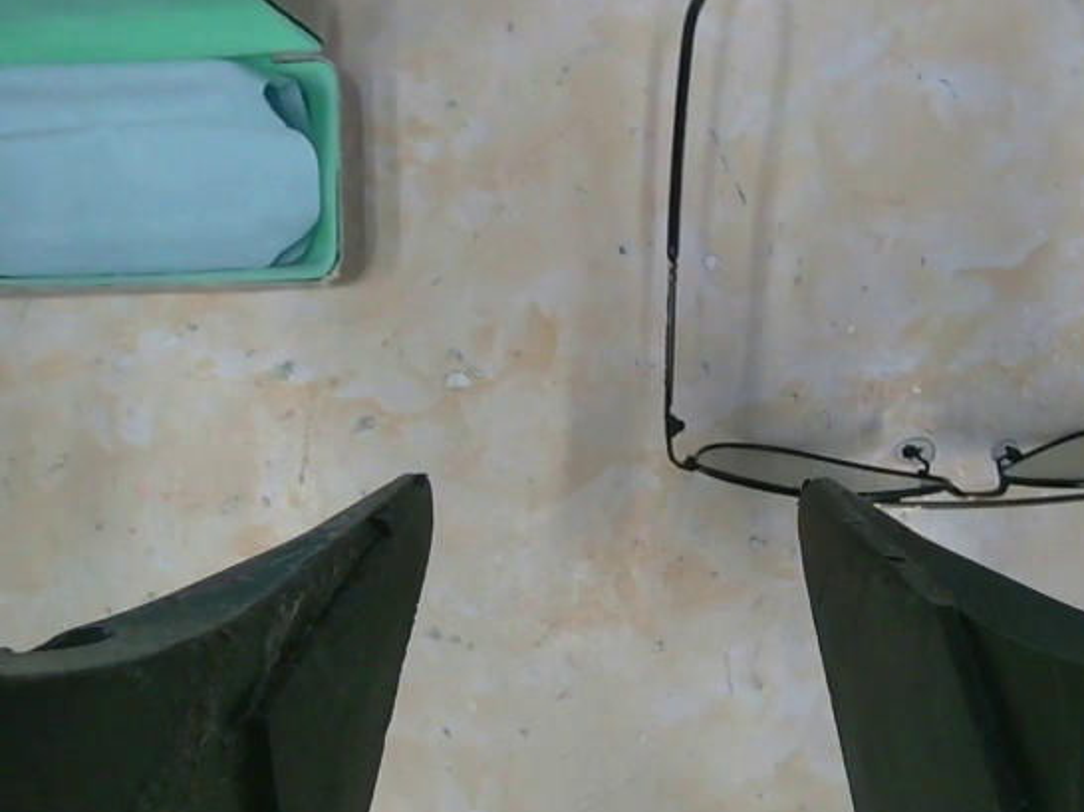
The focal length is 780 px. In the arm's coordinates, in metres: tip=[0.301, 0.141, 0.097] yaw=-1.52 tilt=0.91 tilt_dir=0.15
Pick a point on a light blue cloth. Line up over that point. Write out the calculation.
Light blue cloth: at (139, 167)
Where the gripper would land: (653, 463)
Gap right in the picture ≈ -0.160 m
Gap up in the picture ≈ 0.089 m
Picture right, in the arm's axes = (cos(yaw), sin(yaw)) = (cos(-1.52), sin(-1.52)) = (0.051, -0.999)
Picture up, in the arm's axes = (-sin(yaw), cos(yaw)) = (0.999, 0.051)
Move = gap right × picture right + gap up × picture up = -0.160 × (0.051, -0.999) + 0.089 × (0.999, 0.051) = (0.081, 0.164) m
Target = tip + move = (0.301, 0.141) + (0.081, 0.164) = (0.382, 0.305) m
Length of the move = √(0.081² + 0.164²) = 0.183 m
Lined up to begin with (within 0.02 m)? 0.183 ≥ 0.02, so no
